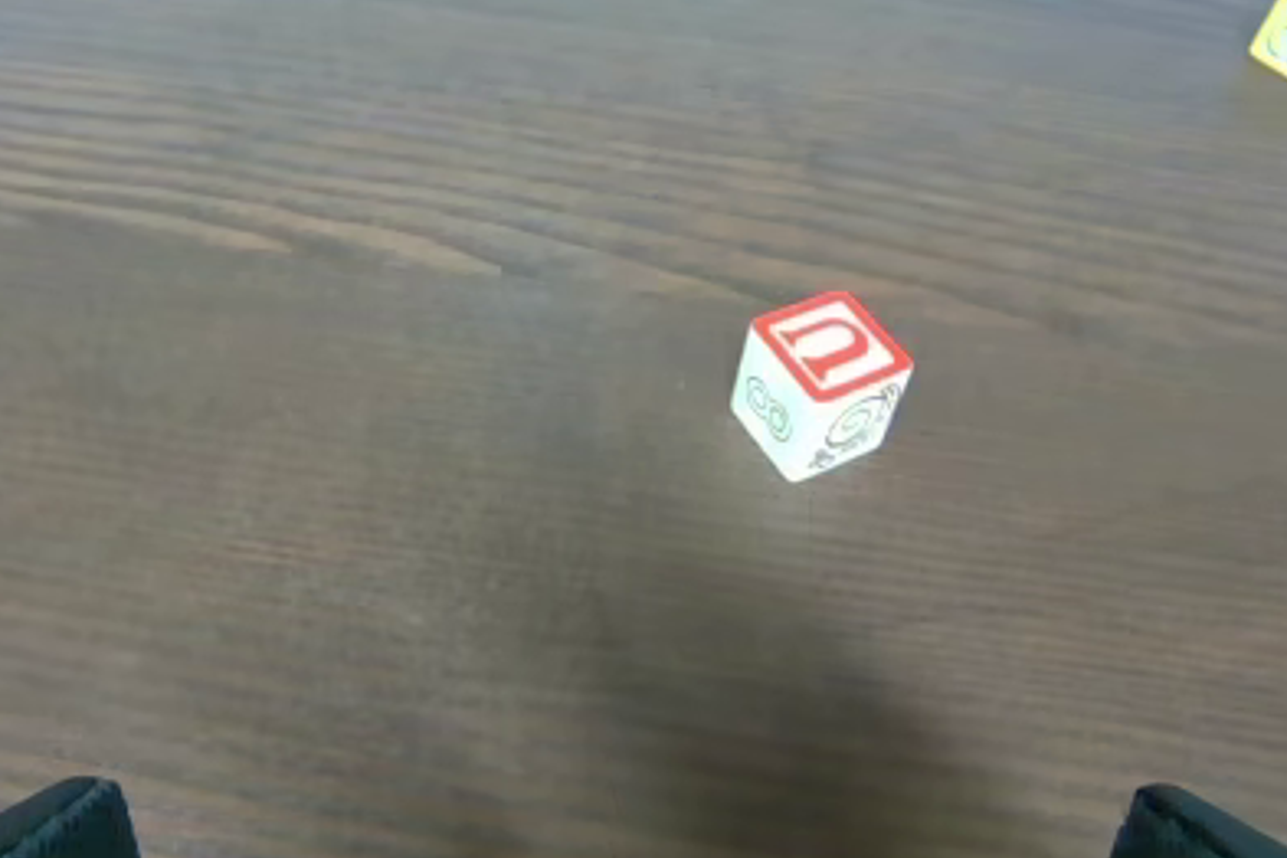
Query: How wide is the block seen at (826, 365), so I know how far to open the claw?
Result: 4.1 cm.
